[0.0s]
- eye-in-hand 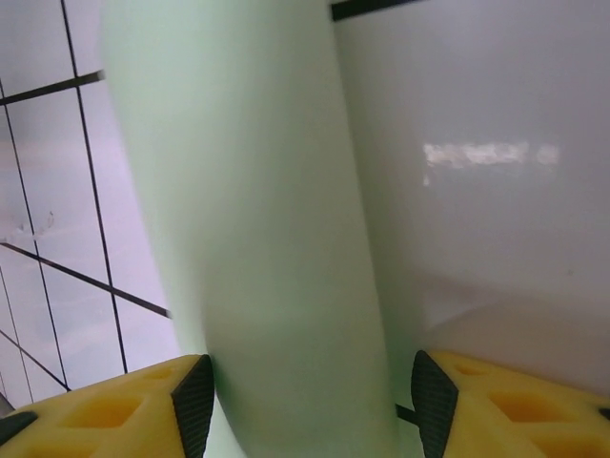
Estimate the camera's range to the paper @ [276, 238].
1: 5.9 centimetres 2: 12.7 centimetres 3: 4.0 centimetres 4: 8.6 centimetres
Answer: 4: 8.6 centimetres
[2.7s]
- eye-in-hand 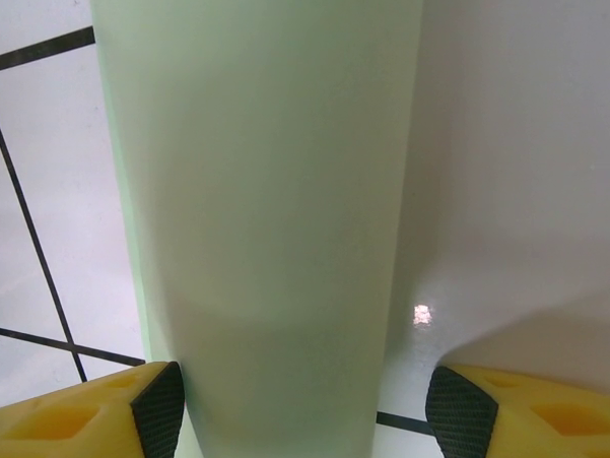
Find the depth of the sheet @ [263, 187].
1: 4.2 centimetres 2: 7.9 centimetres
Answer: 2: 7.9 centimetres
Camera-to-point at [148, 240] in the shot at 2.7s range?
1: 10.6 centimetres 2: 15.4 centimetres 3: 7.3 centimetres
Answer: 1: 10.6 centimetres
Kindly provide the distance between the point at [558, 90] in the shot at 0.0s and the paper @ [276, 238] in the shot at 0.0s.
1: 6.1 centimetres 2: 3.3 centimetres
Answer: 1: 6.1 centimetres
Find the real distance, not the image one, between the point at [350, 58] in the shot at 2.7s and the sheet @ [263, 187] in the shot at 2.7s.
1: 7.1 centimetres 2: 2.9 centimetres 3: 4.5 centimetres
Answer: 2: 2.9 centimetres
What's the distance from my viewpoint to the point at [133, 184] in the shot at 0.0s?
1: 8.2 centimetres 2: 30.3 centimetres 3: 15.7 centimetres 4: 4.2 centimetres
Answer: 3: 15.7 centimetres
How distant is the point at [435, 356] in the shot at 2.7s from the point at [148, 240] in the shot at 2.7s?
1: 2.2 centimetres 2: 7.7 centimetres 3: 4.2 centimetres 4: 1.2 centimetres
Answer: 2: 7.7 centimetres
